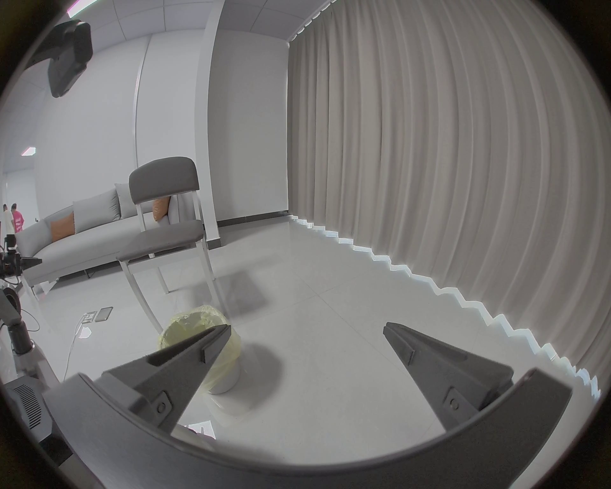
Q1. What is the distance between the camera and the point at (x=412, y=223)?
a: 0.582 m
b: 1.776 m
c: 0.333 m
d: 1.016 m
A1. d

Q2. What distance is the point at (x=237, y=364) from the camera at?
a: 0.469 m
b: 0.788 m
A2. a

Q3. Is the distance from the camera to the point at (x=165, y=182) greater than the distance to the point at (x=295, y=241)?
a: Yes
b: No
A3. b

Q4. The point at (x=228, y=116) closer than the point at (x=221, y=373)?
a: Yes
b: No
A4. b

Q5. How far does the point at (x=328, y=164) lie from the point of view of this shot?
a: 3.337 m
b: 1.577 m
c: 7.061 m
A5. b

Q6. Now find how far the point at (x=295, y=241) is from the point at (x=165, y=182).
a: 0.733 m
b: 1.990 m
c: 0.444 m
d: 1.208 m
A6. d

